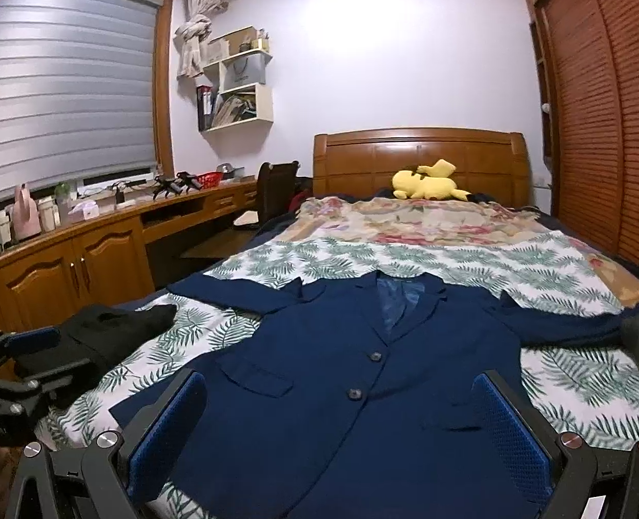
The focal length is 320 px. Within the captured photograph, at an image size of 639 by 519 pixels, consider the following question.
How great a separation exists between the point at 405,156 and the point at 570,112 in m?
1.02

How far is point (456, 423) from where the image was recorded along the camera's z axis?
11.87 inches

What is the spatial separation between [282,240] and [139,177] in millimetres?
1081

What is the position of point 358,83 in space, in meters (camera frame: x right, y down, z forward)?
(0.237, -1.156, 1.848)

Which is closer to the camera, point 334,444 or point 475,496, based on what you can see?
point 475,496

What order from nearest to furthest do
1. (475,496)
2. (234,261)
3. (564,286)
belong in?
(475,496)
(564,286)
(234,261)

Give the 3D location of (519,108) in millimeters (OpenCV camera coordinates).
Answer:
(1220, -972, 1536)

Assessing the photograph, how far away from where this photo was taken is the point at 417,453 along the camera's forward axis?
275 mm

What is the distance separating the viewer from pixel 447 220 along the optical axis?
140.0 centimetres

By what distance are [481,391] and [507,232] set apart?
120.3 cm

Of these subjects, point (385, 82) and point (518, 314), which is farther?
point (385, 82)

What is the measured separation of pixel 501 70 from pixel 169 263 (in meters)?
2.24

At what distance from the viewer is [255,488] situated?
0.815ft

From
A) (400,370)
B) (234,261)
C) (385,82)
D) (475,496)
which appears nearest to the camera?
(475,496)

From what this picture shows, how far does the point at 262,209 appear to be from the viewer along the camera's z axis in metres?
1.52

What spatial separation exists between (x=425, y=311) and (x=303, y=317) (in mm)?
235

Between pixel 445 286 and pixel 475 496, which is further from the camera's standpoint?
pixel 445 286

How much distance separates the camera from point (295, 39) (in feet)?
6.09

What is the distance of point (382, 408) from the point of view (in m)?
0.35

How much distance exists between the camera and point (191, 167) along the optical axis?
80.00 inches

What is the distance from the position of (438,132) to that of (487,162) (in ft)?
1.13

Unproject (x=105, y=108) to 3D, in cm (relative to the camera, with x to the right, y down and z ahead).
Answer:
(-121.5, -86.3, 133.9)

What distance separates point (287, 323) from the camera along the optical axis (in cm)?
57.1
